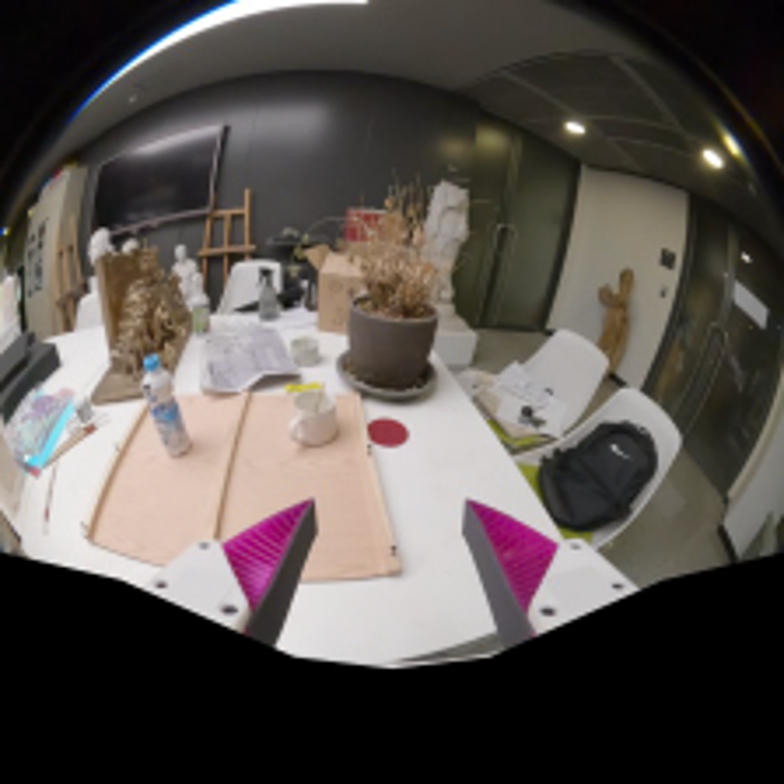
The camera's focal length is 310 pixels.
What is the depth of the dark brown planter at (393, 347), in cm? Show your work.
Actual size ≈ 19.4 cm
Opposite edges: (349, 339), (428, 354)
Apparent size = √((428 - 349)² + (354 - 339)²) = 80 px
Distance = focal length · actual size / apparent size = 310 · 19.4 / 80 = 75.2 cm
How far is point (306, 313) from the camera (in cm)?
121.0
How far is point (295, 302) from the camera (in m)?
1.88
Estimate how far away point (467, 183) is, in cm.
247.9
